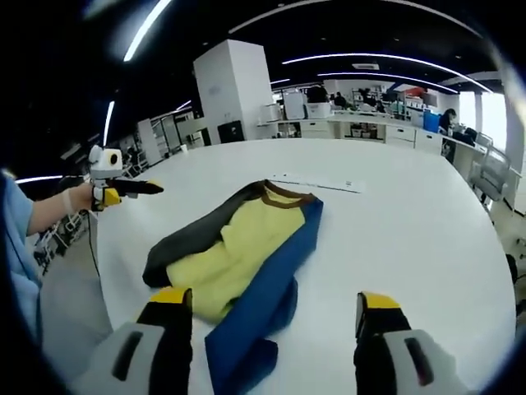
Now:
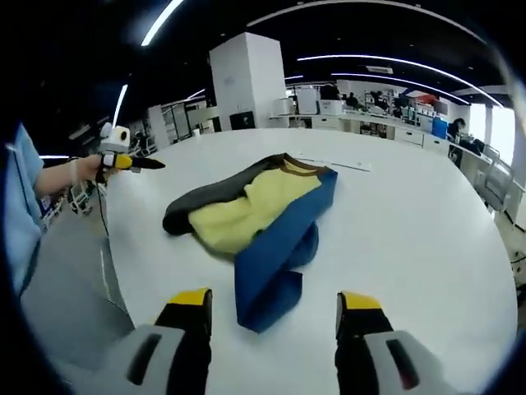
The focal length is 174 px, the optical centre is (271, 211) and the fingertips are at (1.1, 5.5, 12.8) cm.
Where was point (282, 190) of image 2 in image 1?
[263, 230]
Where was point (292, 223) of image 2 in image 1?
[269, 285]
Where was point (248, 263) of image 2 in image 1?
[222, 340]
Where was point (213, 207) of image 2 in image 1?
[190, 259]
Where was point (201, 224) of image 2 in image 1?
[179, 282]
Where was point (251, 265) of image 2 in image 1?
[224, 342]
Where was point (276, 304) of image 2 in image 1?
[249, 379]
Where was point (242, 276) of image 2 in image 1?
[216, 356]
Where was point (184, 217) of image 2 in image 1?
[163, 271]
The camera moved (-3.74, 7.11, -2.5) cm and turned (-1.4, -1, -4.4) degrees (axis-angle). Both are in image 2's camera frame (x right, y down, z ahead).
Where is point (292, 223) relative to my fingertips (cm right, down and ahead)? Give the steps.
Match in image 1: (269, 285)
Lens distortion: too large to triangulate
Depth ≈ 20.9 cm
Right of the camera = (x - centre x) * depth / focal length = (292 - 271) * 20.9 / 174 = 2.5 cm
Down from the camera = (y - centre y) * depth / focal length = (223 - 211) * 20.9 / 174 = 1.4 cm
Offset = (right, down, depth) - fingertips = (2.5, 1.4, 20.9) - (1.1, 5.5, 12.8) = (1.4, -4.1, 8.1) cm
If I closed now, would that point be between the fingertips? no
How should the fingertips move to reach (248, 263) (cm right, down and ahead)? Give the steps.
Match in image 1: (222, 340)
Lens distortion: too large to triangulate
Depth ≈ 15.4 cm
Right of the camera ≈ -2.1 cm
Down from the camera ≈ 4.8 cm
Offset = (right, down, depth) - fingertips = (-2.1, 4.8, 15.4) - (1.1, 5.5, 12.8) = (-3.2, -0.7, 2.6) cm
If I closed now, would that point be between the fingertips? no
